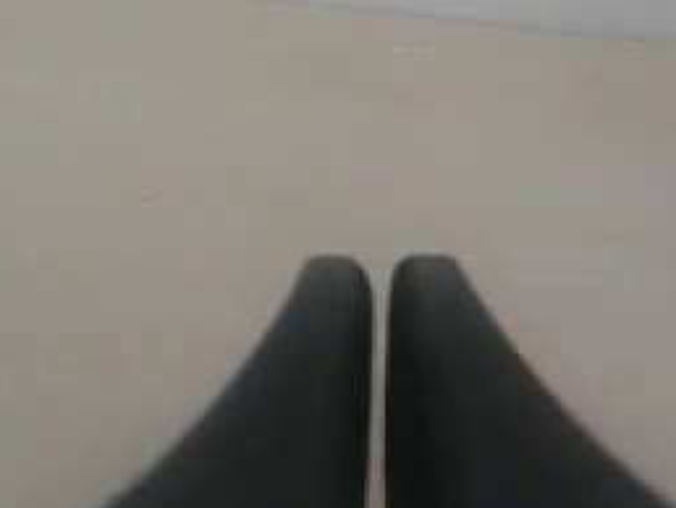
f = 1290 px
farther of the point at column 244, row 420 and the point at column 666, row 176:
The point at column 666, row 176
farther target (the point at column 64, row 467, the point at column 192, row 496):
The point at column 64, row 467
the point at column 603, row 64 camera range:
66.0 cm
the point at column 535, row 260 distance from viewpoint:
50.9 cm
